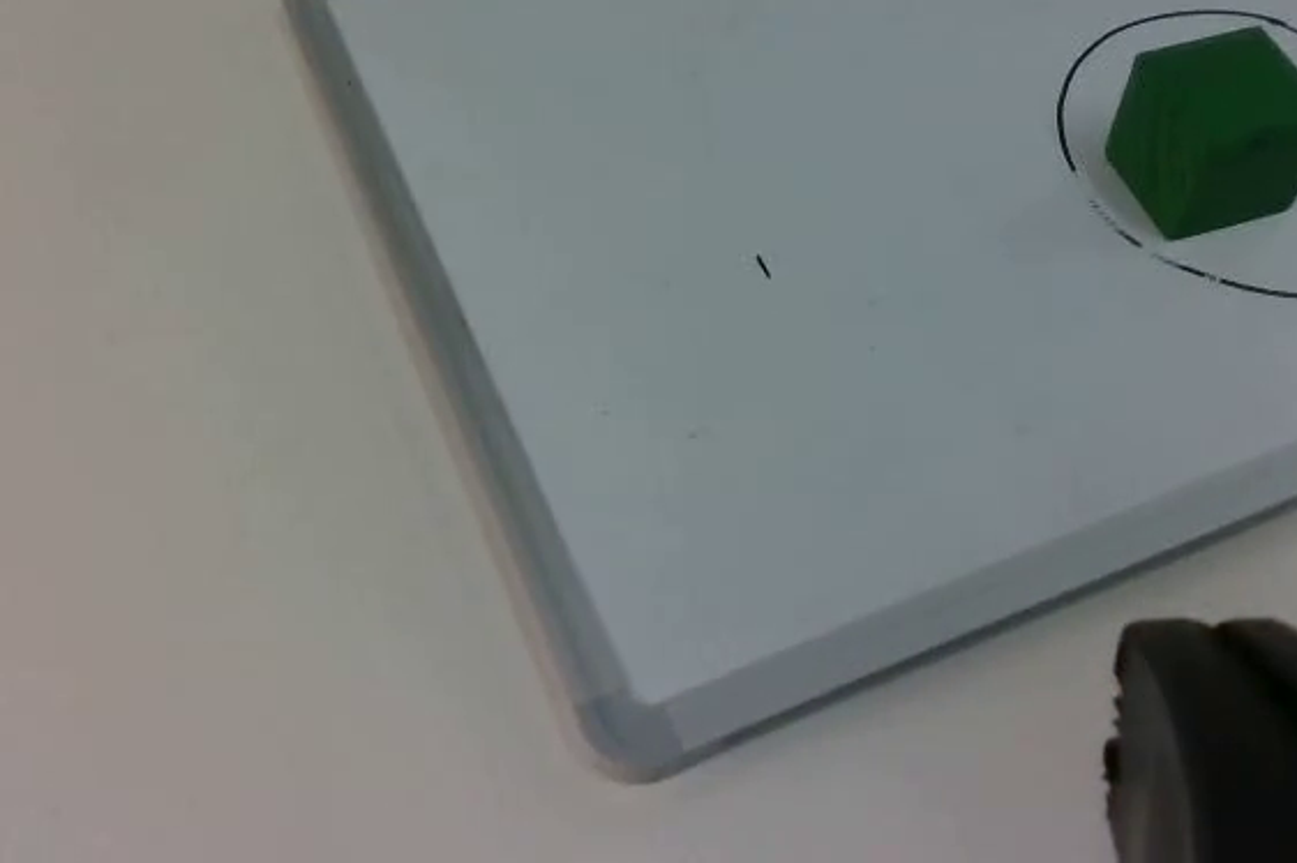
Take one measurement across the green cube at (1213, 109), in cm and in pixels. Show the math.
Actual size ≈ 6.6 cm
Edges: (1197, 42), (1242, 223)
Size in the image = √((1242 − 1197)² + (223 − 42)²) = 187 px
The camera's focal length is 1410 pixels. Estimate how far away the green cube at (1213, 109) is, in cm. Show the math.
Distance from the camera = focal length × actual size ÷ size in the image = 1410 × 6.6 ÷ 187 = 49.8 cm
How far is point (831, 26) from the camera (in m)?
0.591
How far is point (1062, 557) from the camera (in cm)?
42.9
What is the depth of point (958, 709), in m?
0.402
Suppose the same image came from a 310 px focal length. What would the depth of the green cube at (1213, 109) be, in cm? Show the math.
Distance from the camera = focal length × actual size ÷ size in the image = 310 × 6.6 ÷ 187 = 10.9 cm
